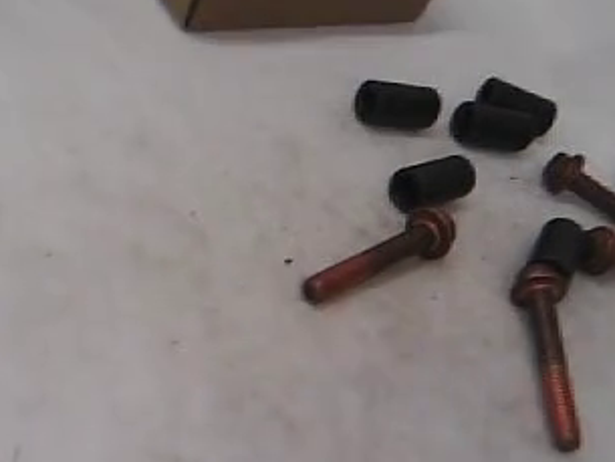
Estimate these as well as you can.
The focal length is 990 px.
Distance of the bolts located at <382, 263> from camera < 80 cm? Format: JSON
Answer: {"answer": true}
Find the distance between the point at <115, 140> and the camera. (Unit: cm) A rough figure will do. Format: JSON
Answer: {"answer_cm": 34}
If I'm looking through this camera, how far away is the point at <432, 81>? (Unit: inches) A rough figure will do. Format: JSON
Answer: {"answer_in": 19}
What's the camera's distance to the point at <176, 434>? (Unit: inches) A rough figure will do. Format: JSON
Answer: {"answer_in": 11}
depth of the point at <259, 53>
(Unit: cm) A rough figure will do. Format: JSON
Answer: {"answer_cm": 42}
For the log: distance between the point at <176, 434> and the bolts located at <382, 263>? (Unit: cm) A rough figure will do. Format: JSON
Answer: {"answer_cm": 11}
